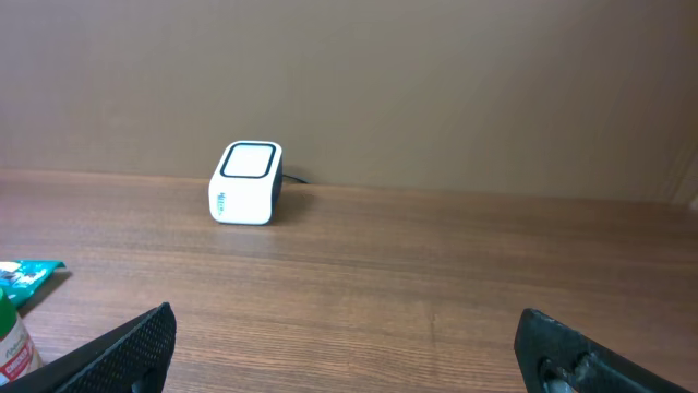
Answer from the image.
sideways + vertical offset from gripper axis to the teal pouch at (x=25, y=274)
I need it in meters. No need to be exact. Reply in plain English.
The sideways and vertical offset from the gripper's axis to the teal pouch at (x=25, y=274) is 0.34m to the left and 0.16m down.
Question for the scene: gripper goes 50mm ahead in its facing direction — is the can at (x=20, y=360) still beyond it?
yes
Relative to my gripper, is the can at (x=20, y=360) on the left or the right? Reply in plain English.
To center on the can at (x=20, y=360), the arm must translate left.
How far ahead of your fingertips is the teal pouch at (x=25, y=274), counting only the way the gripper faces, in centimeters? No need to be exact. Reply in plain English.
The teal pouch at (x=25, y=274) lies ahead of the gripper tips, along the gripper axis, by 23cm.
